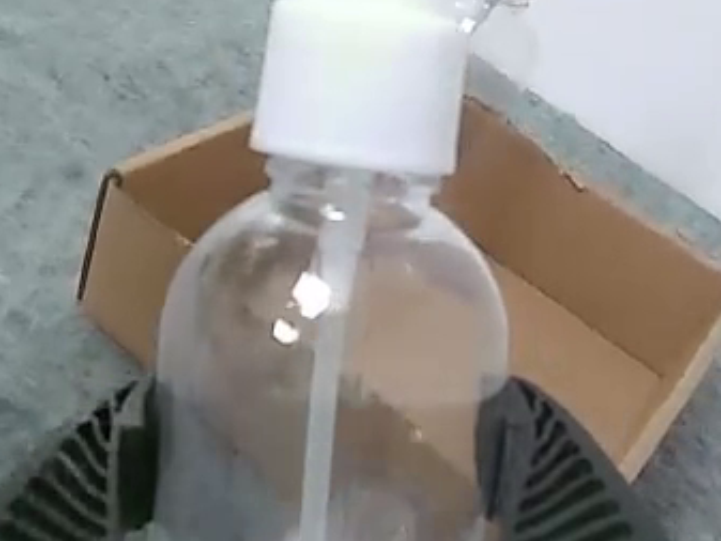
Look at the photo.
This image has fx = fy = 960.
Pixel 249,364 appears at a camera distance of 11.9cm.
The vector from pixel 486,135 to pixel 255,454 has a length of 26.3cm.
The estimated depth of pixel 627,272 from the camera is 35.8cm.
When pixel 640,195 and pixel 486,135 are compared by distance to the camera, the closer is pixel 486,135.
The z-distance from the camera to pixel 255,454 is 12.1cm.
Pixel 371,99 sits 10.7cm from the camera.
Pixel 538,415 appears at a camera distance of 12.4cm.
